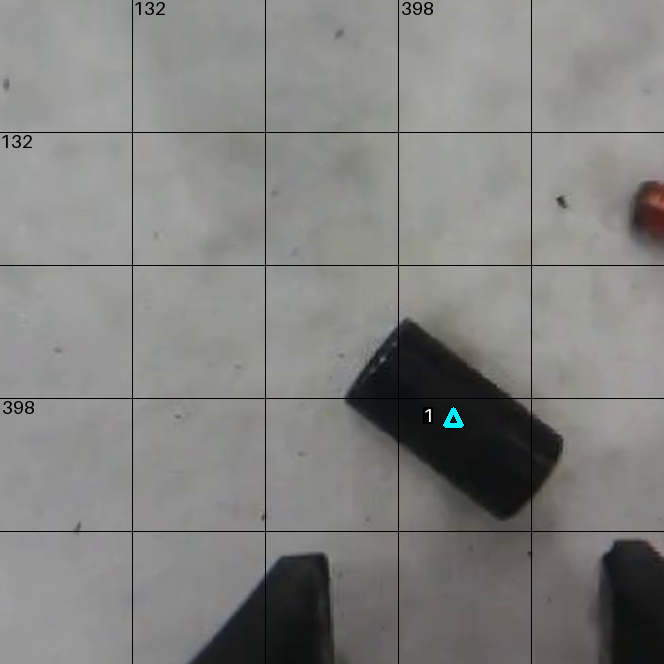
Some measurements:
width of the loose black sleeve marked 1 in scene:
1.7 centimeters.
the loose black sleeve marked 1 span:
3.4 centimeters.
